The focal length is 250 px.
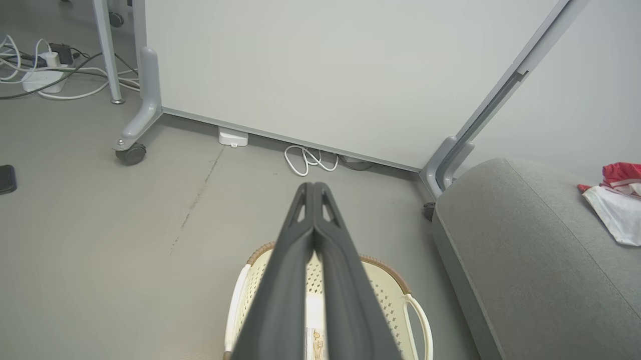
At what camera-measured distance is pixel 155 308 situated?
16.84 inches

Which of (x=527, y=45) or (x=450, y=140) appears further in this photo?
(x=450, y=140)

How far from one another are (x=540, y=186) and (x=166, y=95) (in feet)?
3.177

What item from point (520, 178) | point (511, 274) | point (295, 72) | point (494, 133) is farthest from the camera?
point (494, 133)

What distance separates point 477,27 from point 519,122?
38.7 cm

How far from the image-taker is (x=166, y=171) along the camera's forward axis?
65.6cm

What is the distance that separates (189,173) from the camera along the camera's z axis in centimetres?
67.5

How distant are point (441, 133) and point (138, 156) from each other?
36.33 inches

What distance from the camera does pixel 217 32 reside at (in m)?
0.605

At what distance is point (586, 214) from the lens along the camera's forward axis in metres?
0.430

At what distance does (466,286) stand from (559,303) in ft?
0.622

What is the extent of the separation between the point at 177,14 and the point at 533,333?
3.198ft

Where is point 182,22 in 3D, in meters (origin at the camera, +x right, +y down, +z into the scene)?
(-0.340, -0.365, 0.587)

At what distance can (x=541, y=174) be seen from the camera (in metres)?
0.526

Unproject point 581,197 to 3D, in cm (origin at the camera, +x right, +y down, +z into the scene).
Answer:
(53.2, 5.4, 47.4)

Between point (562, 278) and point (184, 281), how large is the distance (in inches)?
26.46

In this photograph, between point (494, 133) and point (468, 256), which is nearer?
point (468, 256)

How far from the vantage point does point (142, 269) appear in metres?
0.467

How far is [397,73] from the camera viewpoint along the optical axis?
0.691 meters

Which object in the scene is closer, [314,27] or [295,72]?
[314,27]

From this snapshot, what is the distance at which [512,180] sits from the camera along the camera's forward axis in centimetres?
53.0

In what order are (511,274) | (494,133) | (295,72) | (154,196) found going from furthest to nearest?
(494,133) → (295,72) → (154,196) → (511,274)

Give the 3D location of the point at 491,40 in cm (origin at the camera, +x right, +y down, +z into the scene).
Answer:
(45.9, -35.0, 63.9)
